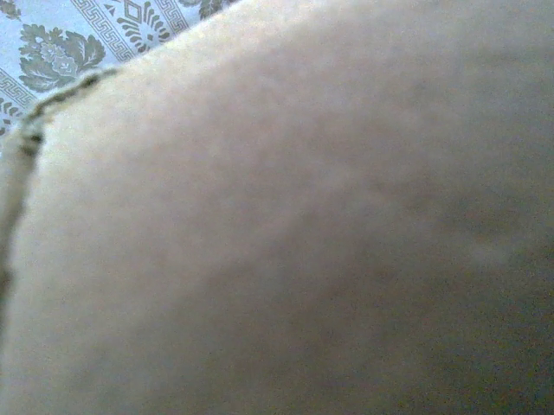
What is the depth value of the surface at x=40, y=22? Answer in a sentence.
I'd say 24.6 centimetres.

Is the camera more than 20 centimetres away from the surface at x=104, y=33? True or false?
true

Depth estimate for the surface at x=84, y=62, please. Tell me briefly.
About 27.9 centimetres.

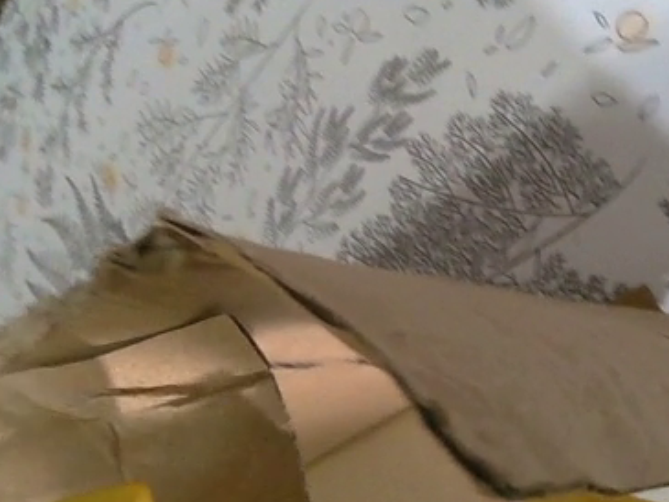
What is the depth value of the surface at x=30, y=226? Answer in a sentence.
I'd say 43.7 centimetres.

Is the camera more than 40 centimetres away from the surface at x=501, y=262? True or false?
false

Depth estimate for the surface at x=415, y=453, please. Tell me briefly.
About 24.1 centimetres.

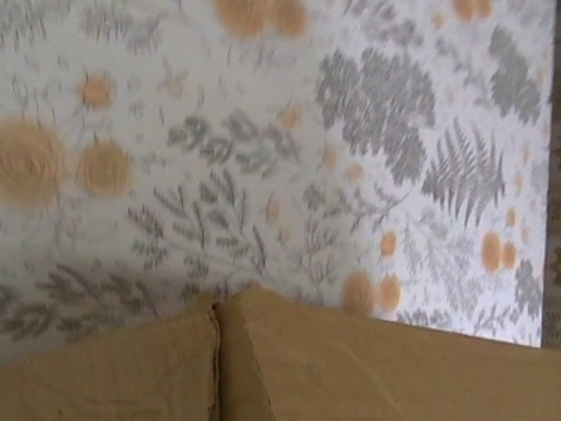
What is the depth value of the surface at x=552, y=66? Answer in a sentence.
I'd say 70.9 centimetres.

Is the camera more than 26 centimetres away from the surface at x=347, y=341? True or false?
false

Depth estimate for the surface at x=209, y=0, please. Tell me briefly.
About 33.9 centimetres.

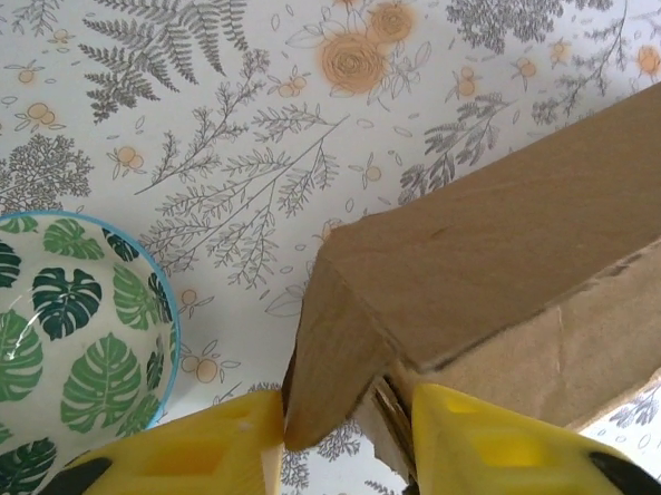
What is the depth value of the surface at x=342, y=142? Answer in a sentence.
I'd say 27.4 centimetres.

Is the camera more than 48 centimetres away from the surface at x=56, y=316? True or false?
false

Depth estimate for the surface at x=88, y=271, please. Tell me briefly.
About 23.1 centimetres.

